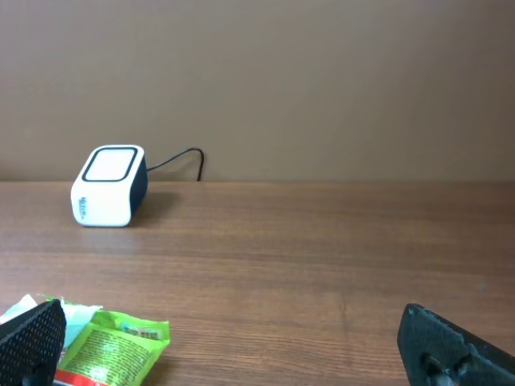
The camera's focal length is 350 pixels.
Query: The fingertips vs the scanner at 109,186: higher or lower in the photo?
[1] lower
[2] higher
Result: 1
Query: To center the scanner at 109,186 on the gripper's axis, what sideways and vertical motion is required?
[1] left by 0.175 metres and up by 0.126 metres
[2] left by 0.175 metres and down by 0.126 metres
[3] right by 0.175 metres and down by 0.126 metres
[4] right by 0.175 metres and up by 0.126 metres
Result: 2
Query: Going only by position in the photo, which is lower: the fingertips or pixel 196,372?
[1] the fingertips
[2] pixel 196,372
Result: 2
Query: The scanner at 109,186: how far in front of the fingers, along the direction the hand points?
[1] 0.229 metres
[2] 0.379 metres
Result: 2
